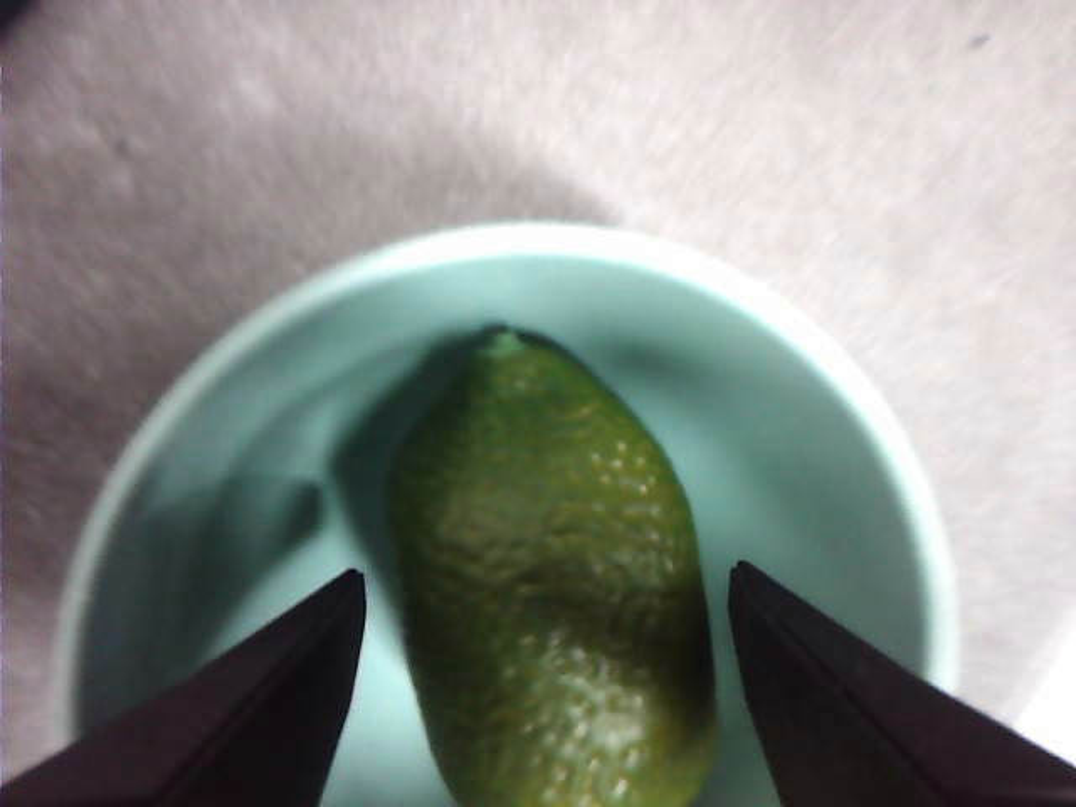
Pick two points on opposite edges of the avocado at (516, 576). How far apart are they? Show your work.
Real span ≈ 4.6 cm
Edges: (399, 591), (698, 554)
Apparent span = √((698 − 399)² + (591 − 554)²) = 301 px
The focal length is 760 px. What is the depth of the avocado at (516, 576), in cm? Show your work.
Distance = focal length × real span ÷ apparent span = 760 × 4.6 ÷ 301 = 11.6 cm
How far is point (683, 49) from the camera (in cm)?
16.2
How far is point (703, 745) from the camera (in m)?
0.11
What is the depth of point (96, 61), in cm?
14.2
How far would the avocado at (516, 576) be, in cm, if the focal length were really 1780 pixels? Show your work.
Distance = focal length × real span ÷ apparent span = 1780 × 4.6 ÷ 301 = 27.2 cm
